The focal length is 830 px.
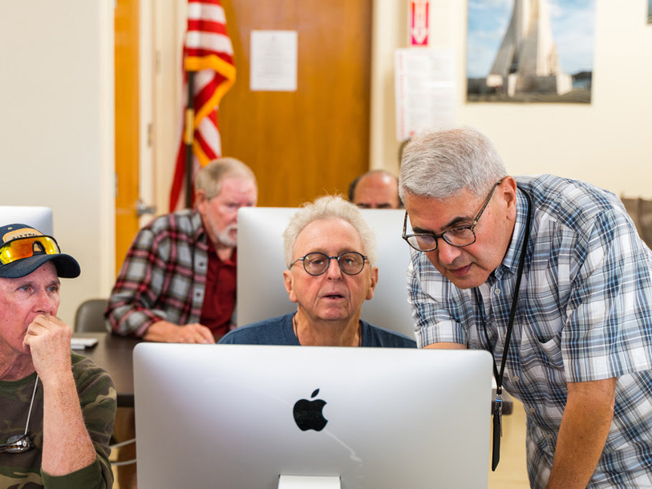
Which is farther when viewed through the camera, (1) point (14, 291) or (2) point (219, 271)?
(2) point (219, 271)

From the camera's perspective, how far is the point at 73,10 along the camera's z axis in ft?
10.7

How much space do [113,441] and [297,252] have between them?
1.25 metres

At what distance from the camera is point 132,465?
9.74 ft

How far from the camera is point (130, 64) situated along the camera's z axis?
4067 millimetres

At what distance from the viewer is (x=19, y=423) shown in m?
1.60

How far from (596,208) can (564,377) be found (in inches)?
12.5

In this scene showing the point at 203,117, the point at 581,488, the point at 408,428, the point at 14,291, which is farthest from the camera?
the point at 203,117

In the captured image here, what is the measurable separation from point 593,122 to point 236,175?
2.87m

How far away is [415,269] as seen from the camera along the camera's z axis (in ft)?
5.30

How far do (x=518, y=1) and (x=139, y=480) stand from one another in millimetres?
4356

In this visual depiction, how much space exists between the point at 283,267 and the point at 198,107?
2.97 meters

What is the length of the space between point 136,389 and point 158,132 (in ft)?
13.3

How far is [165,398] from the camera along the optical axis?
111cm

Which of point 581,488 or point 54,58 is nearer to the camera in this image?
point 581,488

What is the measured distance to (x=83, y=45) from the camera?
330cm

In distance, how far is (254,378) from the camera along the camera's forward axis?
43.2 inches

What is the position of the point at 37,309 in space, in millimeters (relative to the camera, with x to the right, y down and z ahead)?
(-591, 132, 1668)

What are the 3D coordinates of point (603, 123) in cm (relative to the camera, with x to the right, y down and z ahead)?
(164, -71, 500)

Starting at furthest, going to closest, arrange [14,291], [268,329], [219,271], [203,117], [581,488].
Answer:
[203,117] > [219,271] > [268,329] > [14,291] > [581,488]

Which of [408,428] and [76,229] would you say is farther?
[76,229]

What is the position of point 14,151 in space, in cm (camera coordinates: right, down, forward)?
(-127, -38, 332)

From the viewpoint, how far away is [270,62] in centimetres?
523
